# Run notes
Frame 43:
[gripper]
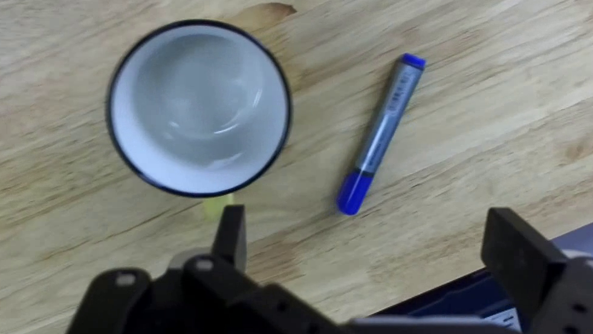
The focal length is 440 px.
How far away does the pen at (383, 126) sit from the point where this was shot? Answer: About 327 mm
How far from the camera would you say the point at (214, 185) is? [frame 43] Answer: About 254 mm
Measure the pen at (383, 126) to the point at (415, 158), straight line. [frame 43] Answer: About 52 mm
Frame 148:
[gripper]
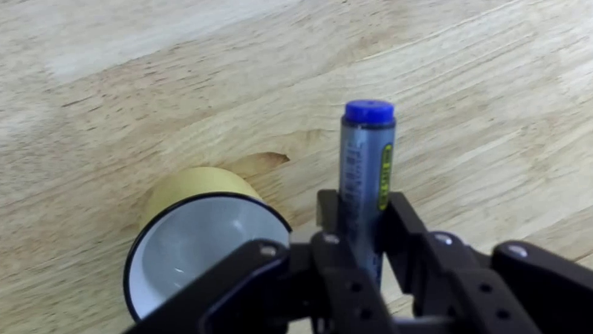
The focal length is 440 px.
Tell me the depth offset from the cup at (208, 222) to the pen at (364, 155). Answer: About -161 mm
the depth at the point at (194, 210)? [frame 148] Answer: About 307 mm
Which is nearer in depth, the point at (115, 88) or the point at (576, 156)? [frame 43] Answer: The point at (115, 88)
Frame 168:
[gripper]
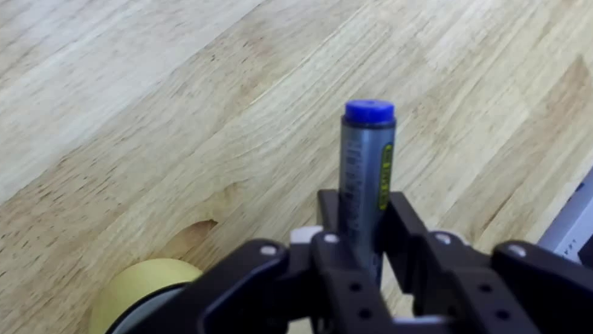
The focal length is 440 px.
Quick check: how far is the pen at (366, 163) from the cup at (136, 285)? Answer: About 160 mm
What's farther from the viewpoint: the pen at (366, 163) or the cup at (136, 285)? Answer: The cup
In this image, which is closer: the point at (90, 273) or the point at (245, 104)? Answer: The point at (90, 273)
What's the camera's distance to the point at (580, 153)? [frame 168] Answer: About 532 mm
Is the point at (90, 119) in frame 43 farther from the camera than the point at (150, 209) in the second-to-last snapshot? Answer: Yes
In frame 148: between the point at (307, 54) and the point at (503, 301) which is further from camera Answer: The point at (307, 54)
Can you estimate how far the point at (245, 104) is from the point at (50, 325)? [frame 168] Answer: About 195 mm
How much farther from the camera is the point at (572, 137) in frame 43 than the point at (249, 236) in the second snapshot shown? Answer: 56 mm
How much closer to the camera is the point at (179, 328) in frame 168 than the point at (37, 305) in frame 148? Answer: 210 mm
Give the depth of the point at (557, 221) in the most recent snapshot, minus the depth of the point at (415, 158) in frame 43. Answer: 411 mm
